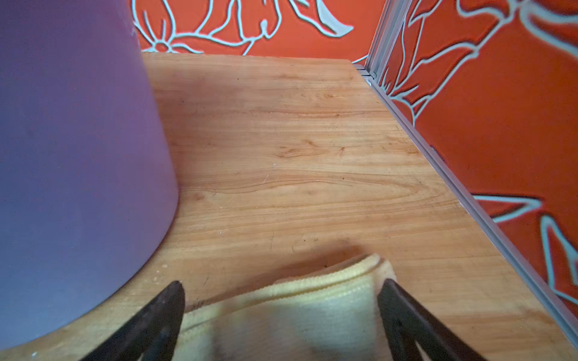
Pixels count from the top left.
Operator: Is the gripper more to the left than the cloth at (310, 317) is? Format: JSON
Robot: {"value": true}
